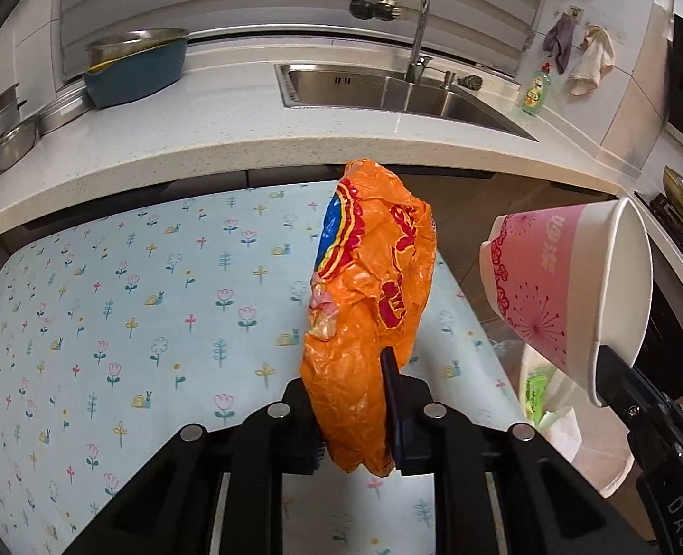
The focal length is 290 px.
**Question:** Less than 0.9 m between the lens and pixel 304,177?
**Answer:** yep

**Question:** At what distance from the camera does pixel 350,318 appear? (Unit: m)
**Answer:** 0.082 m

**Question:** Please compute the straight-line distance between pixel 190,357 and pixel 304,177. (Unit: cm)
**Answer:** 26.5 cm

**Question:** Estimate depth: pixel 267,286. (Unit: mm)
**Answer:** 259 mm

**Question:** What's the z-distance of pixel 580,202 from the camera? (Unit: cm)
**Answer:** 58.4 cm

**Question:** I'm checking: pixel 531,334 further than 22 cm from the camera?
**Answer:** nope

